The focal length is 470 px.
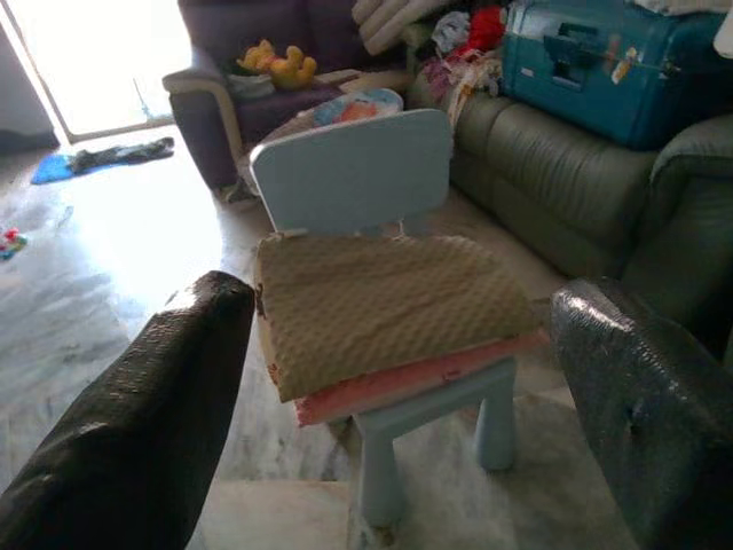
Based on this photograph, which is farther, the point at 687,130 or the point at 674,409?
the point at 687,130

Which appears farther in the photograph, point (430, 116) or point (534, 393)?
point (534, 393)

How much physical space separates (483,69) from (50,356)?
159.5 centimetres

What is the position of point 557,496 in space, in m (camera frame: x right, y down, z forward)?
(0.362, 0.432, 0.912)

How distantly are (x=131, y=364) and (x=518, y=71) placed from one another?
1548 millimetres

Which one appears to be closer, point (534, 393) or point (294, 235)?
point (294, 235)

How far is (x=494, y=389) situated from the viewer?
0.814 m

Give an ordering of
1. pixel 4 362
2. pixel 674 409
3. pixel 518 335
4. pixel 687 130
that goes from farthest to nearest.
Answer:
pixel 4 362, pixel 687 130, pixel 518 335, pixel 674 409

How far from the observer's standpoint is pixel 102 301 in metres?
1.501

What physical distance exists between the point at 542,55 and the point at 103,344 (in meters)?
1.485

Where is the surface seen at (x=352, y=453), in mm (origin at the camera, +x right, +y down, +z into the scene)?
(-43, 386, 1017)

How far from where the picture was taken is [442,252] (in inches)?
34.35

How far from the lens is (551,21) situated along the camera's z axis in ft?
4.059

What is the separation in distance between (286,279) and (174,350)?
2.404 feet

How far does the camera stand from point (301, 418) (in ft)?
2.373

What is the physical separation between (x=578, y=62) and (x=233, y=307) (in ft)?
4.386

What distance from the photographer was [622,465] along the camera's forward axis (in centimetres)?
7.3

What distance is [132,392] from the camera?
6.2cm

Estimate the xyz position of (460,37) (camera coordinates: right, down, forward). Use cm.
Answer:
(32.6, -87.2, 170.9)

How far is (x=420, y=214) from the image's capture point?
0.915 metres

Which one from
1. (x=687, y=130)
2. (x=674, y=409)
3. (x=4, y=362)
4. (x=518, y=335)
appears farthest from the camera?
(x=4, y=362)

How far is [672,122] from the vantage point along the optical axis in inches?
39.88

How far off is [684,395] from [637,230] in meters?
1.181
